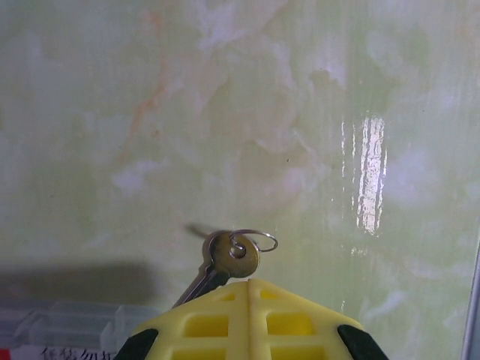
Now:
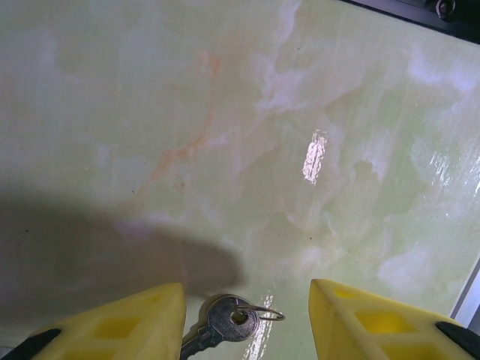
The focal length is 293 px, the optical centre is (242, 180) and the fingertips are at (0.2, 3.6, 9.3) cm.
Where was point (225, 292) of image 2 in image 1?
[220, 229]
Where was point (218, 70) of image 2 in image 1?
[160, 24]
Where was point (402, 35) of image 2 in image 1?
out of view
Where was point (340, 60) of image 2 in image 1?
out of view
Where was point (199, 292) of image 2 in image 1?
[197, 231]
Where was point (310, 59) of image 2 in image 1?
out of view
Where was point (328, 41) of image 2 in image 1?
out of view
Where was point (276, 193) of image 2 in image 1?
[240, 122]
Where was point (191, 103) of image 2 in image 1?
[146, 58]
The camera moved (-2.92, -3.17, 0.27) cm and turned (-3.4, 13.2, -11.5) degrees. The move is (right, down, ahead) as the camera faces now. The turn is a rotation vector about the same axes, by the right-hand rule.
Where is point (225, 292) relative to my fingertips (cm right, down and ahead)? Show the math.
In image 1: (220, 229)
Lens distortion: small
Corrected for the turn = (220, 229) rotated by (3.4, -13.2, 11.5) degrees = (142, 201)
Shift in y = 201 − 292 = -91 px
Pixels from centre = 201 − 180 = 21 px
Depth = (focal length × move down − pixels from centre × move ahead) ÷ shift = (293 × (-3.17) − 21 × 0.27) ÷ (-91) = (-928.81 − 5.67) ÷ (-91) = -934.48 ÷ (-91) = 10.3 cm
Right of the camera = (x − centre x) × depth ÷ focal length = (225 − 242) × 10.3 ÷ 293 = -0.6 cm
Down from the camera = (y − centre y) × depth ÷ focal length = (292 − 180) × 10.3 ÷ 293 = 3.9 cm
Offset = (right, down, depth) − fingertips = (-0.6, 3.9, 10.3) − (0.2, 3.6, 9.3) = (-0.8, 0.3, 1.0) cm
Between the fingers? maybe
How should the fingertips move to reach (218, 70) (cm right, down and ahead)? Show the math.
In image 1: (160, 24)
Lens distortion: small
Corrected for the turn = (160, 24) rotated by (3.4, -13.2, 11.5) degrees = (117, -36)
Shift in y = -36 − 70 = -106 px
Pixels from centre = -36 − 180 = -216 px
Depth = (focal length × move down − pixels from centre × move ahead) ÷ shift = (293 × (-3.17) − (-216) × 0.27) ÷ (-106) = (-928.81 − (-58.32)) ÷ (-106) = -870.49 ÷ (-106) = 8.2 cm
Right of the camera = (x − centre x) × depth ÷ focal length = (218 − 242) × 8.2 ÷ 293 = -0.7 cm
Down from the camera = (y − centre y) × depth ÷ focal length = (70 − 180) × 8.2 ÷ 293 = -3.1 cm
Offset = (right, down, depth) − fingertips = (-0.7, -3.1, 8.2) − (0.2, 3.6, 9.3) = (-0.9, -6.7, -1.1) cm
Between the fingers? no
